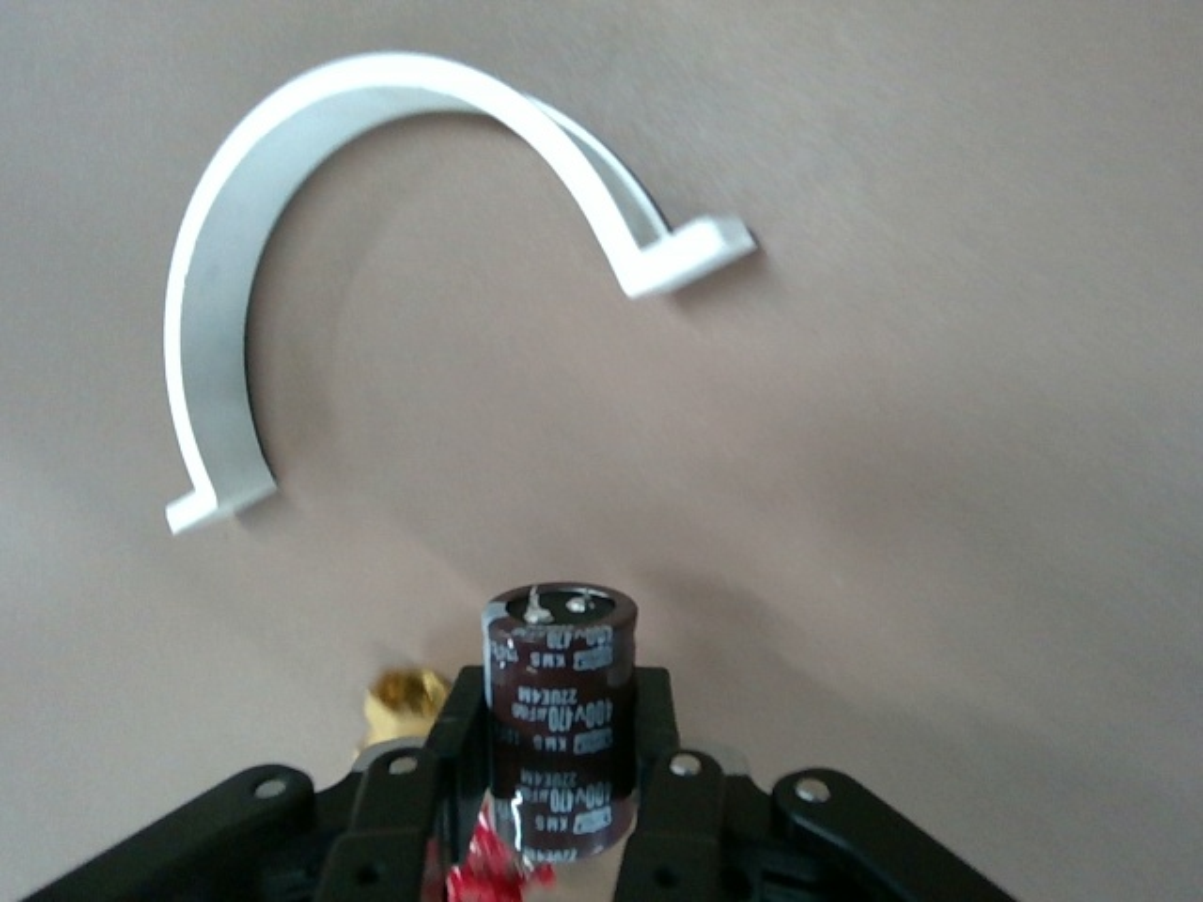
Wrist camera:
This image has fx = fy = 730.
From the lens, the capacitor at 557,637 is about 0.13 m away.
The actual length of the capacitor at 557,637 is close to 0.05 m.
